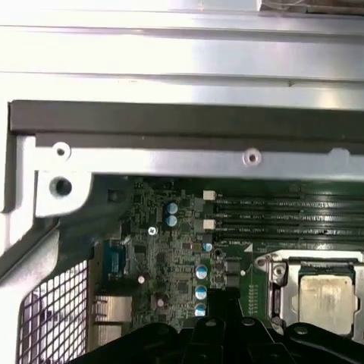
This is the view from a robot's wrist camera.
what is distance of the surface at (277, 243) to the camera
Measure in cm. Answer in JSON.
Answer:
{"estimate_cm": 22.1}
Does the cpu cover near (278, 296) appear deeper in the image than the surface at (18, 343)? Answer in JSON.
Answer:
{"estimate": true}
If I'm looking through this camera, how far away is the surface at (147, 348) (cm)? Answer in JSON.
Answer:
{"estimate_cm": 9.5}
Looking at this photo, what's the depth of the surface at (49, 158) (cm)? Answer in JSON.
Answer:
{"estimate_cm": 8.1}
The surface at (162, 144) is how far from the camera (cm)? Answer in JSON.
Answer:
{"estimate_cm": 7.9}
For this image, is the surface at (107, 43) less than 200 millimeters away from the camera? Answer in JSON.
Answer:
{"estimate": false}
